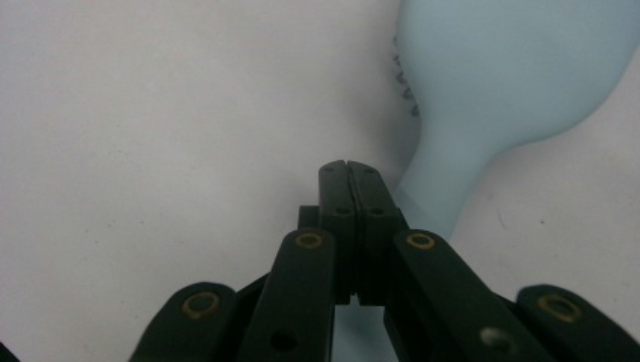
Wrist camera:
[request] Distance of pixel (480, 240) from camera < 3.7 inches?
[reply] no
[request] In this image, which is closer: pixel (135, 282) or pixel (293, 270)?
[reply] pixel (293, 270)
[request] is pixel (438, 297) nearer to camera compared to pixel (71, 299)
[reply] yes
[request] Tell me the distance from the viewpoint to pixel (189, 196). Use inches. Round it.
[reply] about 5 inches
